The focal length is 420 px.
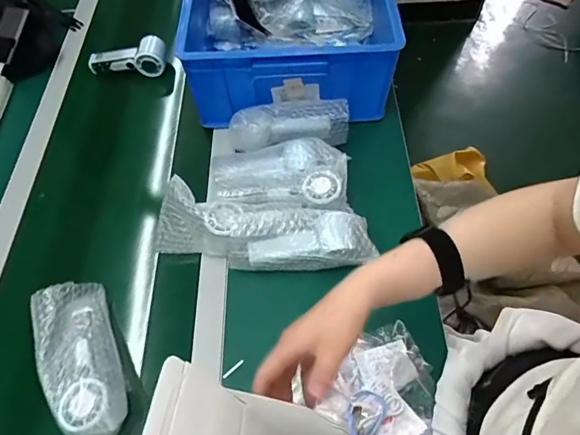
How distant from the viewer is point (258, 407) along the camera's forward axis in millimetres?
244

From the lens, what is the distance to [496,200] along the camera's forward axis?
1.247ft

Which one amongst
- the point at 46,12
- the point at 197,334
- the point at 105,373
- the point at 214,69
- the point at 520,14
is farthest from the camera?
the point at 520,14

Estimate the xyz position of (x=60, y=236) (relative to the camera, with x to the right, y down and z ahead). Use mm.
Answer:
(-409, 34, 736)

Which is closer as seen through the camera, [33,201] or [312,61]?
[312,61]

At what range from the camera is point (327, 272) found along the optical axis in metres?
0.61

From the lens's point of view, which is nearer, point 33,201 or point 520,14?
point 33,201

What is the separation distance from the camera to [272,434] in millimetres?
240

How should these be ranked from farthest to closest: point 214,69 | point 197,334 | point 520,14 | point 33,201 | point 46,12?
point 520,14 → point 46,12 → point 33,201 → point 214,69 → point 197,334

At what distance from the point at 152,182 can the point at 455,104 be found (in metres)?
1.41

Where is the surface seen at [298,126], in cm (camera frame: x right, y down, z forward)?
(1.4, -14.9, 67.5)

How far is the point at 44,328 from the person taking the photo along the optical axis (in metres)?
0.51

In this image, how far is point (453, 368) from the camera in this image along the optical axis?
508mm

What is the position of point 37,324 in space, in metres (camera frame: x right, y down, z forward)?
(-0.312, 0.133, 0.512)

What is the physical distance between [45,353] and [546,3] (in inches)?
95.55

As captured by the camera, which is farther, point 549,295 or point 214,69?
point 549,295

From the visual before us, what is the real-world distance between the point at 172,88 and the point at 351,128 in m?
0.38

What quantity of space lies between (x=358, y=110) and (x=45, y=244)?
1.953ft

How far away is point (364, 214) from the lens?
712mm

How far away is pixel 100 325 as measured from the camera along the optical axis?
55.4 cm

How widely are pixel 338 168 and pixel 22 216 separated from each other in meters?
0.54

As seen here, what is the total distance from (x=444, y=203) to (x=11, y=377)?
868mm

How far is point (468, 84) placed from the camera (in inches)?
70.91
